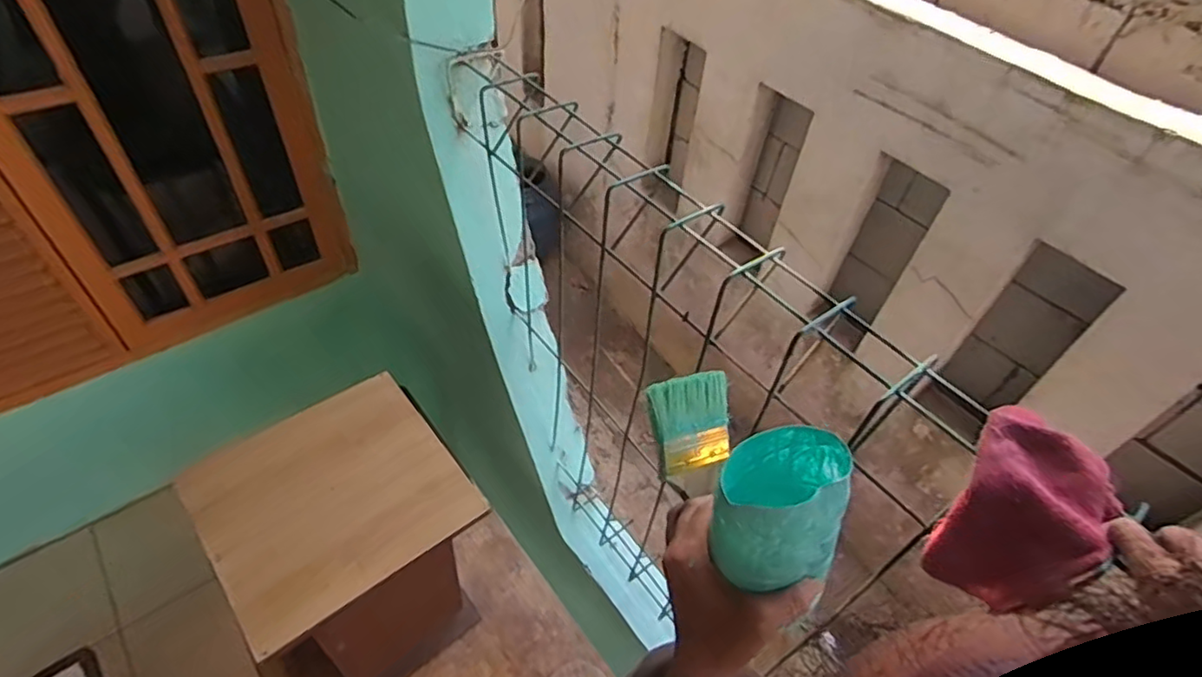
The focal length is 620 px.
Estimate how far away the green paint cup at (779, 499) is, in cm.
44.0
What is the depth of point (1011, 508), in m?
0.505
